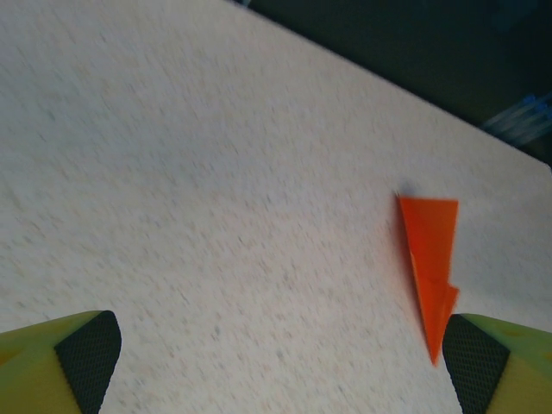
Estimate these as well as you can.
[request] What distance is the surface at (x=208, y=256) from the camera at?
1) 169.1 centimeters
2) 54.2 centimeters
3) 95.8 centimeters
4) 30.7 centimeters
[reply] 4
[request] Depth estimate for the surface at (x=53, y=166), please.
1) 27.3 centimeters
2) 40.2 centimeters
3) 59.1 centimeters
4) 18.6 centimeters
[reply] 1
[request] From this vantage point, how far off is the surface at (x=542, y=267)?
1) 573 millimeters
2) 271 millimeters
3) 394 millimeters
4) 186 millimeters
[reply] 1
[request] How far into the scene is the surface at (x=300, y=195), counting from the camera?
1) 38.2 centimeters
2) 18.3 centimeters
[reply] 1
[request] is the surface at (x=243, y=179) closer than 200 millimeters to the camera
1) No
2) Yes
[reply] 1
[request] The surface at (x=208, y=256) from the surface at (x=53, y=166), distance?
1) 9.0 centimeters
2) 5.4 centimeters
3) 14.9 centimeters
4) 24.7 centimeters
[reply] 3
